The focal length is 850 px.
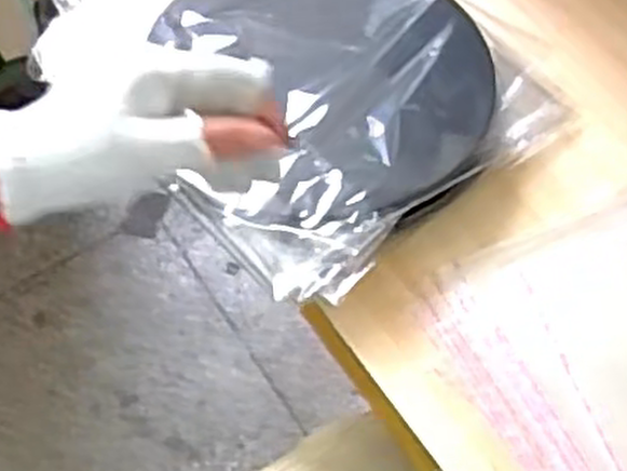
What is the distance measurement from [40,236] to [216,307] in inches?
15.06

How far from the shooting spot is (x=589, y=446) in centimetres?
47.5

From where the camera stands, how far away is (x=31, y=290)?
154.4 cm

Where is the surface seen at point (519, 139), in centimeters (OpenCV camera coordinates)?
(14.5, -6.7, 59.5)

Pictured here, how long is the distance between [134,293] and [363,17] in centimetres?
98.3

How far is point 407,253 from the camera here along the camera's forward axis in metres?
0.557

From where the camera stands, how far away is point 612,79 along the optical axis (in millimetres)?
627

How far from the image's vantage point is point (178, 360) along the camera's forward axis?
1439 millimetres

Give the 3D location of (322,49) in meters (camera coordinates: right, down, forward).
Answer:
(0.008, -0.133, 0.632)

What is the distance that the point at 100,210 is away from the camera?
1.631 meters

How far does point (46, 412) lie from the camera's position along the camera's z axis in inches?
56.14

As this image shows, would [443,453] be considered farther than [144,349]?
No

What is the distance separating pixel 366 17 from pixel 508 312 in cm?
24.8

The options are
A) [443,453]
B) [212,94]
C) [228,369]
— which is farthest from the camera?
[228,369]

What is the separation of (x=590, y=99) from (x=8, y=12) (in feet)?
4.055

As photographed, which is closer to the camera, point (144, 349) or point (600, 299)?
point (600, 299)

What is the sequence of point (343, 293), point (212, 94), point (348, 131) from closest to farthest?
point (212, 94), point (343, 293), point (348, 131)

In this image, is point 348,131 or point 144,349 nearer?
point 348,131

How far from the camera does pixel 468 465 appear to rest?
47.9 centimetres

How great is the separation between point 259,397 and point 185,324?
19.1cm

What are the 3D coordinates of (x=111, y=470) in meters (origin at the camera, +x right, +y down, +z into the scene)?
(-0.311, 0.366, 1.345)

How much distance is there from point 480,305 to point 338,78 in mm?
194

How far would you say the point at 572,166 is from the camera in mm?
584
